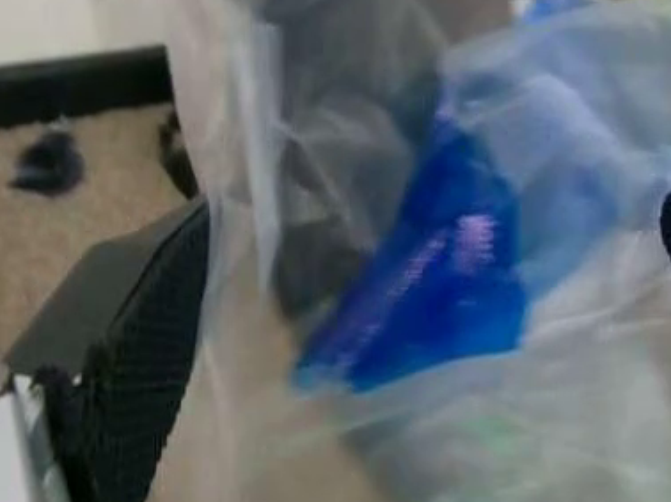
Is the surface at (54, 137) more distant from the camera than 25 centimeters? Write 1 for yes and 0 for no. 1
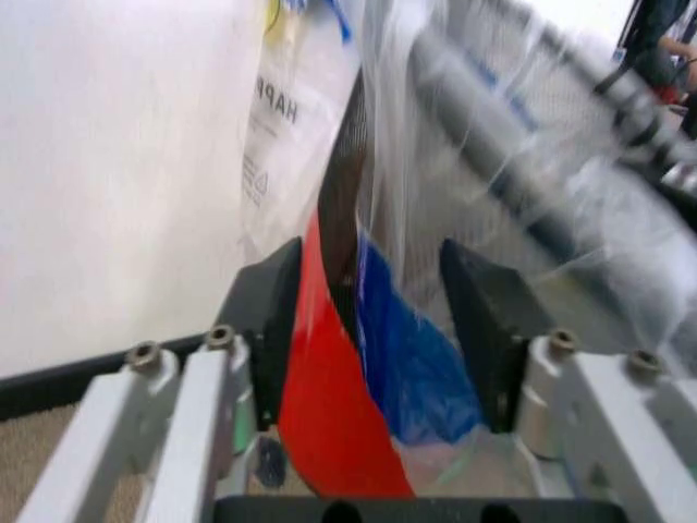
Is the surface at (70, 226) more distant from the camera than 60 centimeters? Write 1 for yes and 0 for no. 0
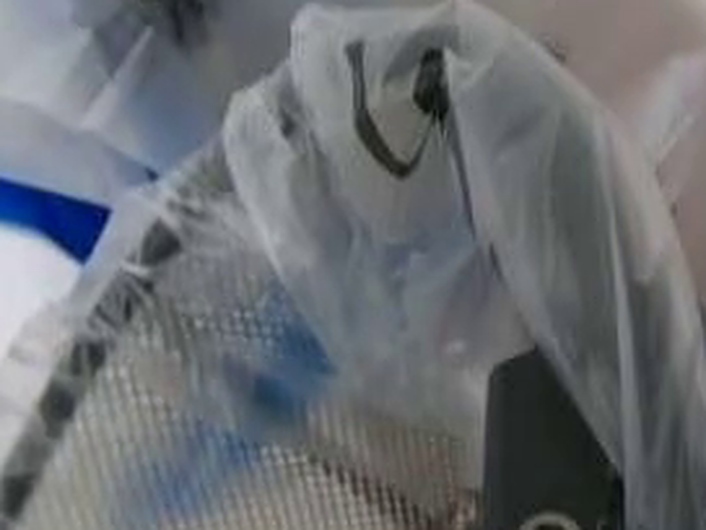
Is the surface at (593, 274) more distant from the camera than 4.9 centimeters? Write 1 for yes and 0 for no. 1
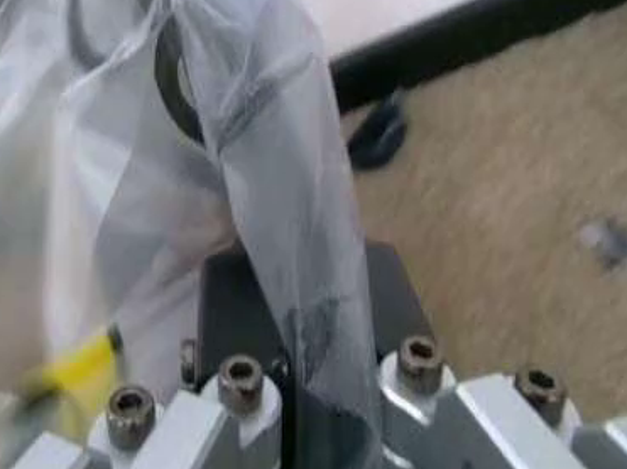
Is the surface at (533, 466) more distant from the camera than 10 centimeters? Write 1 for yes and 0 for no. 0
